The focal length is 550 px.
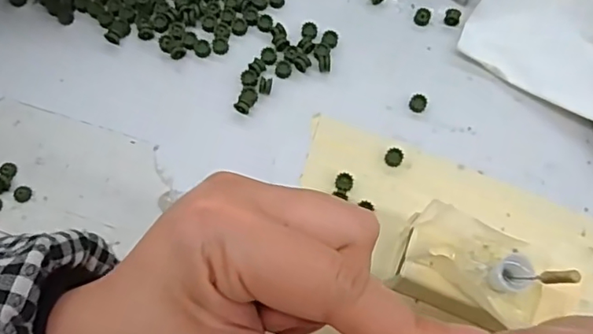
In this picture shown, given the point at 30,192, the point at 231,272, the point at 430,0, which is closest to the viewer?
the point at 231,272

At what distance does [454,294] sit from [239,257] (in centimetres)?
11.7

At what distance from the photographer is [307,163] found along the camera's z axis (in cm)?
27.5

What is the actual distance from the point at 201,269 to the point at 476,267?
12.9 cm

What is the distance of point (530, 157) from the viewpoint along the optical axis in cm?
27.8

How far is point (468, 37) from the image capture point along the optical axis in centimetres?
29.3

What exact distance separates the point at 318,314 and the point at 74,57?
0.218 metres

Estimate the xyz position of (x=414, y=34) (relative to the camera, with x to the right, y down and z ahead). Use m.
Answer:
(0.065, -0.073, 0.302)

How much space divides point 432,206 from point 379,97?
8.4 centimetres

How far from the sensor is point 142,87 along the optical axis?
0.939 ft

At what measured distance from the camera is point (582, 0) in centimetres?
29.3

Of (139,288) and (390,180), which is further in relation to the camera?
(390,180)

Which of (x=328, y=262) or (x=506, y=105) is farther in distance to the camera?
(x=506, y=105)

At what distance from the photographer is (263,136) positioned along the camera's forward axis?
0.280 m

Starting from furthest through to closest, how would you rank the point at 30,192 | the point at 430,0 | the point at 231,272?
1. the point at 430,0
2. the point at 30,192
3. the point at 231,272

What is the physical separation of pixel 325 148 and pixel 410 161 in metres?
0.043

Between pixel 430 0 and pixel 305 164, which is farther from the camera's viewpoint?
pixel 430 0

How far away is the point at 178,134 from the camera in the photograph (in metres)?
0.278

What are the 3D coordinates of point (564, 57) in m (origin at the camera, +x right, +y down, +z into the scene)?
(0.140, -0.057, 0.286)

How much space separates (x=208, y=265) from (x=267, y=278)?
1.6 cm

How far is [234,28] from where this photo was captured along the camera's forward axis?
297mm

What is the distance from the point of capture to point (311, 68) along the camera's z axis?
11.43 inches

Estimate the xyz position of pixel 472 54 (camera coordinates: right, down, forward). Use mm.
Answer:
(94, -60, 291)
